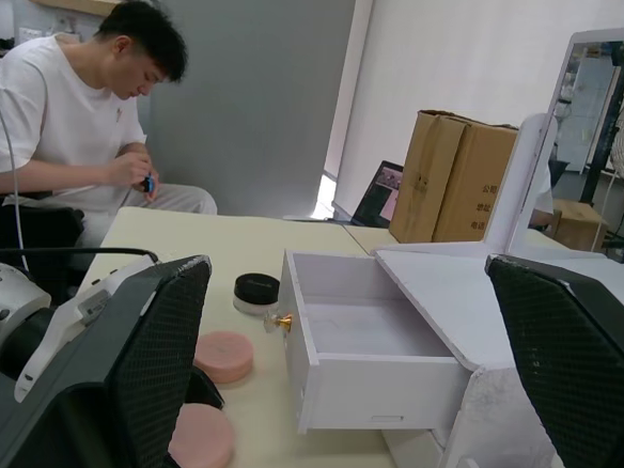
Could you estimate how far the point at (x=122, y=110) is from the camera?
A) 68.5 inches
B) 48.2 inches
B) 48.2 inches
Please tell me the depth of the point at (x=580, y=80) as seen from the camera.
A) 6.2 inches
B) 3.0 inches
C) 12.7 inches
C) 12.7 inches
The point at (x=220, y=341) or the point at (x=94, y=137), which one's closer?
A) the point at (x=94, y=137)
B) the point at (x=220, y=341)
B) the point at (x=220, y=341)
